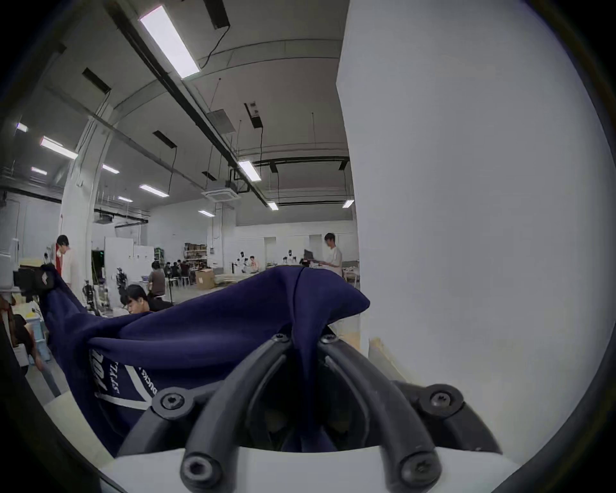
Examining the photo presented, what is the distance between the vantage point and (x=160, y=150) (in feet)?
15.033

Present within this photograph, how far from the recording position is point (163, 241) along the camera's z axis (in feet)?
25.847

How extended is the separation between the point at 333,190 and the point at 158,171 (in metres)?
8.582

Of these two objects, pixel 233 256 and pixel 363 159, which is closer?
pixel 363 159

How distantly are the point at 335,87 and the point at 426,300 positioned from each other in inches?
200.00

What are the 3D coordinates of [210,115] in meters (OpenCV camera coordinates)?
(-2.737, -3.699, 3.785)

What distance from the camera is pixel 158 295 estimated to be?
3.345m

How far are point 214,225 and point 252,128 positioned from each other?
5.449m

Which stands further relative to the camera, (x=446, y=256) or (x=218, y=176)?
(x=218, y=176)

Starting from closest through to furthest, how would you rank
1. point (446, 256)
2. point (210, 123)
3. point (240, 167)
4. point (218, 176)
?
point (446, 256), point (210, 123), point (240, 167), point (218, 176)

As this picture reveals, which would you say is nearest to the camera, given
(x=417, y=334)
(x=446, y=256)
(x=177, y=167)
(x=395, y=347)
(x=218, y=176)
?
(x=446, y=256)

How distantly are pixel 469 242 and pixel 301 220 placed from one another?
850.0cm

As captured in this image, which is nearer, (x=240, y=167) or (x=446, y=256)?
(x=446, y=256)

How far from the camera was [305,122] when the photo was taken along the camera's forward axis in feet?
15.750

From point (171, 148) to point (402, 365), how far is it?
785.1 centimetres

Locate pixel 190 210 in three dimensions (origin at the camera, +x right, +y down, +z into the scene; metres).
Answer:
(-6.210, -1.934, 8.228)

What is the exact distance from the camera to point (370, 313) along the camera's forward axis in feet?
3.575

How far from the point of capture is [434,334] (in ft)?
1.405

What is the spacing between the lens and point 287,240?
8.543 meters

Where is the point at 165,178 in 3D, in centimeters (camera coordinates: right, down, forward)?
(-641.2, -306.7, 615.6)

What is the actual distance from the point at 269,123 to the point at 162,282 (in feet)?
17.466

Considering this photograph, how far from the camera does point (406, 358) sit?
0.573 meters

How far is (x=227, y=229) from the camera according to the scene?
844.1cm
